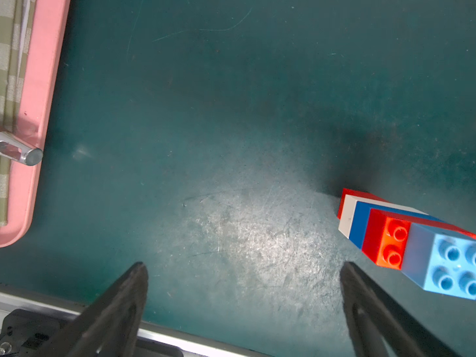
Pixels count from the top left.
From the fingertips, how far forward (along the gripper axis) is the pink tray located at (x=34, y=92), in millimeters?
~164 mm.
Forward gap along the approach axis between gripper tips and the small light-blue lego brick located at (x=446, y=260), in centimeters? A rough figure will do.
~2 cm.
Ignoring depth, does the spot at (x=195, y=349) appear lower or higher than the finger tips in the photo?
Lower.
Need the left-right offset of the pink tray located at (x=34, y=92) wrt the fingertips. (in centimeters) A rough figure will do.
21 cm left.
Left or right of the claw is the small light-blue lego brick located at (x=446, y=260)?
Right.
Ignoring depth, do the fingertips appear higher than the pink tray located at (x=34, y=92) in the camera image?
No.
